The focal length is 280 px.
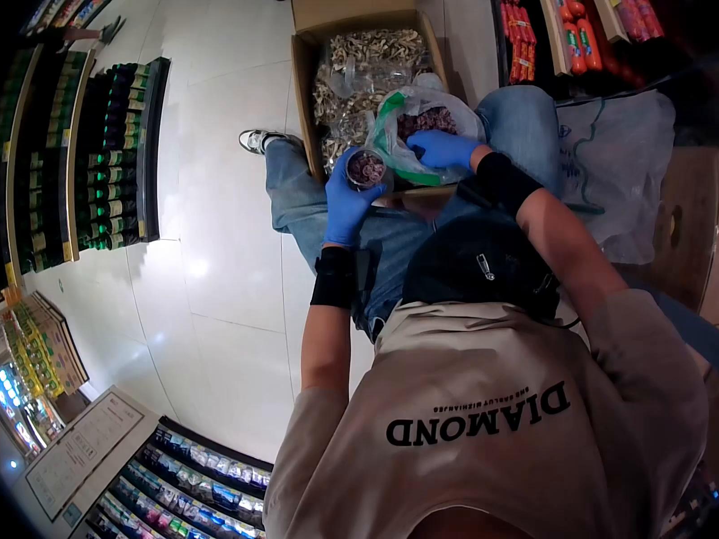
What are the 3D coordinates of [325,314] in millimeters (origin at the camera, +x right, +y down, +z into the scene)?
(-56, 73, 450)

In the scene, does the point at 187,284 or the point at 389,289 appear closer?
the point at 389,289

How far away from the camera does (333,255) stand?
49.1 cm

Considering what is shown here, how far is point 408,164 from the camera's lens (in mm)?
489

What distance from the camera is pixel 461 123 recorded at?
456 mm

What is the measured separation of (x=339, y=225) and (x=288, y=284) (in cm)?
75.4

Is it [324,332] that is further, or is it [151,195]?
[151,195]

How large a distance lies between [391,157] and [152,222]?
1348mm

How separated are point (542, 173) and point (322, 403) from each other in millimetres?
507

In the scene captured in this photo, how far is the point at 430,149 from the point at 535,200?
22.6 cm

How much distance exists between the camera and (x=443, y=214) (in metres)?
0.467

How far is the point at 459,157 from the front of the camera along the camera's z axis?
1.460 ft

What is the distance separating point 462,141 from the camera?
0.448 meters

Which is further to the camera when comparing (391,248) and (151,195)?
(151,195)

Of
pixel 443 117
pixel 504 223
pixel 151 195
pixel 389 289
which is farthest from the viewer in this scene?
pixel 151 195

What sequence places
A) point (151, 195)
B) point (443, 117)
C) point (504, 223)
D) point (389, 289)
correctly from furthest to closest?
1. point (151, 195)
2. point (443, 117)
3. point (389, 289)
4. point (504, 223)

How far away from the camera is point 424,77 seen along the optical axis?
21.25 inches

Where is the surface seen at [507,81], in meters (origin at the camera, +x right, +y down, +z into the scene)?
(0.504, -0.654, 0.688)

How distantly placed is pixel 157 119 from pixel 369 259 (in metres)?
1.437

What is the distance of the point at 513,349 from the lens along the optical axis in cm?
25.7

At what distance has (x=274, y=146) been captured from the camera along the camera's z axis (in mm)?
842

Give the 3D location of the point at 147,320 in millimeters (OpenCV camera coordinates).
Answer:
(-1470, 349, 1471)

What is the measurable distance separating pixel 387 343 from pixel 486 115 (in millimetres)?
489
